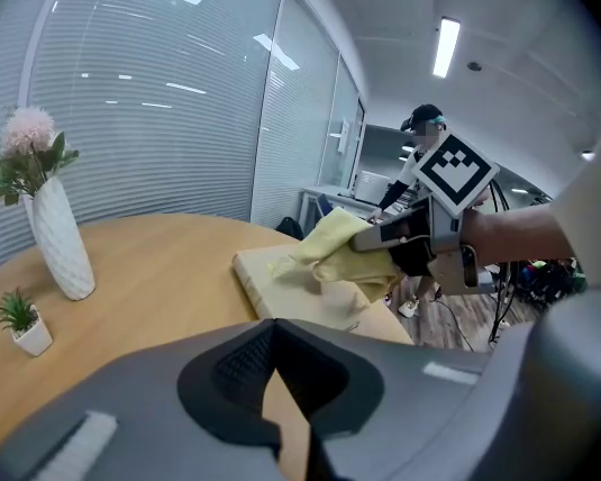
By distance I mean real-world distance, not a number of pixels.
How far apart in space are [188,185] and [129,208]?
0.278 meters

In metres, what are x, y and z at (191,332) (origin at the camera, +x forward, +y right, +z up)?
(0.187, -0.146, -0.128)

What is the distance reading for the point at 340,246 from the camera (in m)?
0.252

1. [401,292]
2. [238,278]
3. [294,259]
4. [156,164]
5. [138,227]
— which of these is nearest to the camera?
[294,259]

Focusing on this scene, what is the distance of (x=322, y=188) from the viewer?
1985mm

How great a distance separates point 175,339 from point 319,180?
2097mm

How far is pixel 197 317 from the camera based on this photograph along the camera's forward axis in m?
0.211

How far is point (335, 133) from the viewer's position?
1.995m

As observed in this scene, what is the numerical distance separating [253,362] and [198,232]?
0.476m

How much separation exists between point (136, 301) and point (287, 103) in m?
1.383

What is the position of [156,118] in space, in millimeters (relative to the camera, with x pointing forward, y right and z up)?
(415, -525, 470)

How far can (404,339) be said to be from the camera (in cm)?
25.4

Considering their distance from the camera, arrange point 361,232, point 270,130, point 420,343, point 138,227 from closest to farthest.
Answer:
point 361,232 → point 138,227 → point 270,130 → point 420,343

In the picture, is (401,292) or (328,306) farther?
(401,292)

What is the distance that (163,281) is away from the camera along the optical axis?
24.7 centimetres

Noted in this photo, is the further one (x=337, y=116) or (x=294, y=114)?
(x=337, y=116)

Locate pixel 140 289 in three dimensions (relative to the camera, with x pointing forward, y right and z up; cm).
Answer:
(21.2, -27.4, -8.8)

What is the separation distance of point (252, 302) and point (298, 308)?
7.5 cm

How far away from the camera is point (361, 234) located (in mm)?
227

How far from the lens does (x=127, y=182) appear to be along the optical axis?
413 millimetres

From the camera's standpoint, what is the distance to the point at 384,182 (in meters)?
1.428

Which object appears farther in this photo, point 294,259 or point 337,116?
point 337,116

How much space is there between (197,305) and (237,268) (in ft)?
0.328
